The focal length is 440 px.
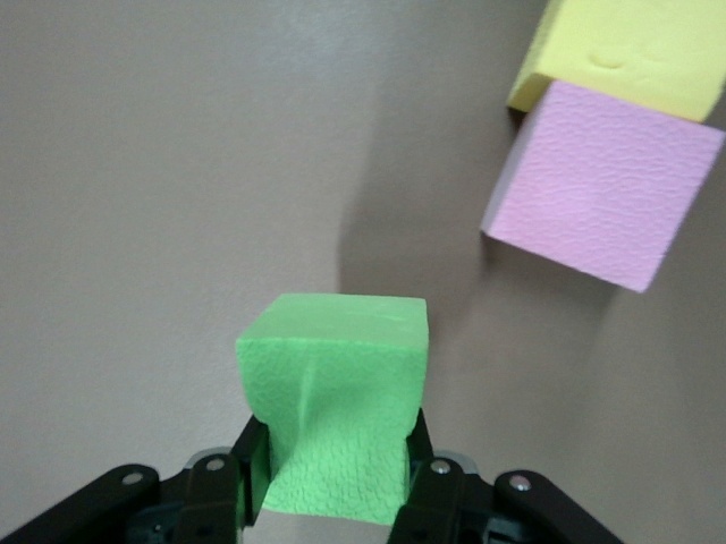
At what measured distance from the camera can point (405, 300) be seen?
6.88 inches

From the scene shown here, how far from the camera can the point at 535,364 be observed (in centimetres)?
23.4

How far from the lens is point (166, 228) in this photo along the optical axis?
23.6 centimetres

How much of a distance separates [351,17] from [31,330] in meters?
0.25

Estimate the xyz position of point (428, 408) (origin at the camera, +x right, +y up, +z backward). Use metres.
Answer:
(0.034, -0.073, -0.244)

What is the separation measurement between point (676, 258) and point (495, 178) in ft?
0.33

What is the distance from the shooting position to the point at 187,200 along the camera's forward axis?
0.764 ft

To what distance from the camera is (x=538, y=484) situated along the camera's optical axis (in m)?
0.11

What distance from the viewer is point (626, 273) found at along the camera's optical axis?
161mm

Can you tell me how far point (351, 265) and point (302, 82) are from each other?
0.10 metres

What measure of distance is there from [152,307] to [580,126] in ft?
0.75

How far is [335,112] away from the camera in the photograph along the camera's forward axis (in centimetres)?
21.9

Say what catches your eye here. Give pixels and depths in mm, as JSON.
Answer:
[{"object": "green cube", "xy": [336, 391], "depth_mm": 135}, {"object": "pink cube", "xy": [600, 187], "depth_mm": 157}]

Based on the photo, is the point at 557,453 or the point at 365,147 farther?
the point at 557,453

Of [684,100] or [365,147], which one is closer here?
[684,100]

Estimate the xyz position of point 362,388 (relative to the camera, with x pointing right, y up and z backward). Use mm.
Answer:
(-1, -34, -134)

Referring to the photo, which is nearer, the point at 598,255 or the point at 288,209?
the point at 598,255

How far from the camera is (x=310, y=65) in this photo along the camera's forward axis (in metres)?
0.21
